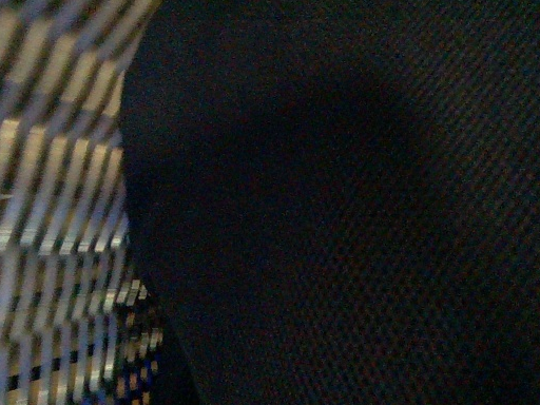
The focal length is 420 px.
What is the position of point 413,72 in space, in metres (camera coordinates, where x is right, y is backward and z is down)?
(0.025, -0.072, -0.022)

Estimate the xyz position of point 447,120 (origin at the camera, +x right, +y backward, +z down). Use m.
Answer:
(0.029, -0.068, -0.013)

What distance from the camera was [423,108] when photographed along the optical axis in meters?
0.070

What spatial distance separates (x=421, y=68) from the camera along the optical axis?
0.072 meters

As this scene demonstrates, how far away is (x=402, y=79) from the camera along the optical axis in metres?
0.073

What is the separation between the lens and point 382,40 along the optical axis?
0.076 meters

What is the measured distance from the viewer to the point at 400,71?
73mm

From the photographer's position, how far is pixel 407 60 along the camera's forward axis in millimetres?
73

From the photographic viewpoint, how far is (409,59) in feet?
0.241

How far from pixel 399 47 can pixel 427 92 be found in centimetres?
1.0

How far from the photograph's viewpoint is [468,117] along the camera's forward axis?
2.67 inches
